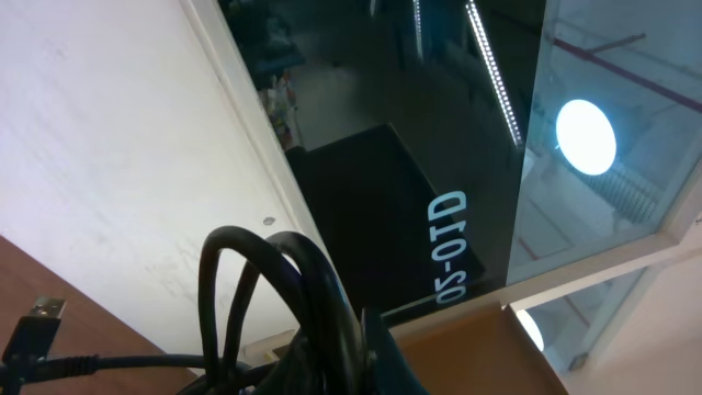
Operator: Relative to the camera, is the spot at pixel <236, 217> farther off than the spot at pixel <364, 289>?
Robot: no
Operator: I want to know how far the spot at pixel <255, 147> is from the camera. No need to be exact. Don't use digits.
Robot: fifty centimetres
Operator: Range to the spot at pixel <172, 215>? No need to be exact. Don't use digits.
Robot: fifty-three centimetres
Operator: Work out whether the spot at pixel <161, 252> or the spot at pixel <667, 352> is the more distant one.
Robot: the spot at pixel <667, 352>
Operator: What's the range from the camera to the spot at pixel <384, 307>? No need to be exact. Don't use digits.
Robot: ninety centimetres
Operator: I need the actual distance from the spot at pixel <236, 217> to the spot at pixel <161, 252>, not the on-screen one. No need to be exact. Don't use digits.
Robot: fourteen centimetres
